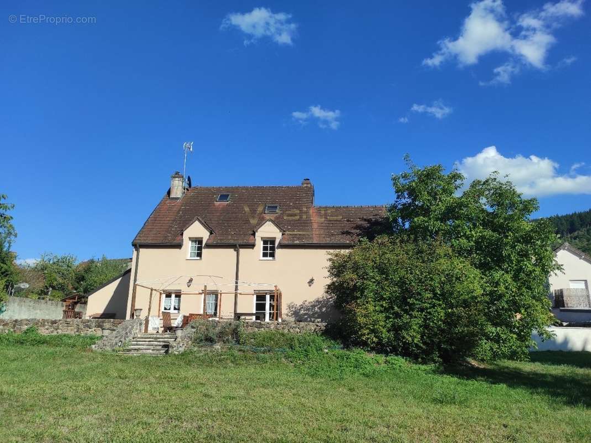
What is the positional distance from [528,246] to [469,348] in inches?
221

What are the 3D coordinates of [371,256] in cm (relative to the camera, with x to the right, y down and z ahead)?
(318, 144, 1711)

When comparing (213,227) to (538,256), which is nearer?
(538,256)

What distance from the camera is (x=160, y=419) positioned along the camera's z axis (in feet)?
26.1

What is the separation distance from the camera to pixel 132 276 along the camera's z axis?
24.0 m

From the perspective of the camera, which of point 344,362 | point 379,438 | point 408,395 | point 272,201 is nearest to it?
point 379,438

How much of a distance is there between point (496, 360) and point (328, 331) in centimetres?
779

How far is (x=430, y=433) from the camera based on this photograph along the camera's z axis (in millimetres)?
7526

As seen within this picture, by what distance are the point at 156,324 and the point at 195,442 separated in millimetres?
14724

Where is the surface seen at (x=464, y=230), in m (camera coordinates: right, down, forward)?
(7.67, 0.39, 18.63)

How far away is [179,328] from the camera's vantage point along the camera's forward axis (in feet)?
61.6

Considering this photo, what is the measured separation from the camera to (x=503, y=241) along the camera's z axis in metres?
17.8

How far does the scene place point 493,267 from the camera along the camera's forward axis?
17984mm

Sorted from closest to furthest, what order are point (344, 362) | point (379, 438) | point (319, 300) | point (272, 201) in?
point (379, 438)
point (344, 362)
point (319, 300)
point (272, 201)

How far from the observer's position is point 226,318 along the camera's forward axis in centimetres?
2319

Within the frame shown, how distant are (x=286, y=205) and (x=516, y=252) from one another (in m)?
13.8

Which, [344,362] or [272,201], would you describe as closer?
[344,362]

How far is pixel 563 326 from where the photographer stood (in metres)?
24.5

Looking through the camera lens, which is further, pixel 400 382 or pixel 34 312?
pixel 34 312

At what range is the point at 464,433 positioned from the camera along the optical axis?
7.61 m

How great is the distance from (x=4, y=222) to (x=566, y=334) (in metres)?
32.0

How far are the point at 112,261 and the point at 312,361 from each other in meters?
38.0

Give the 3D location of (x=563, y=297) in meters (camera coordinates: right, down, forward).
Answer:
(22.23, 6.29, 34.19)
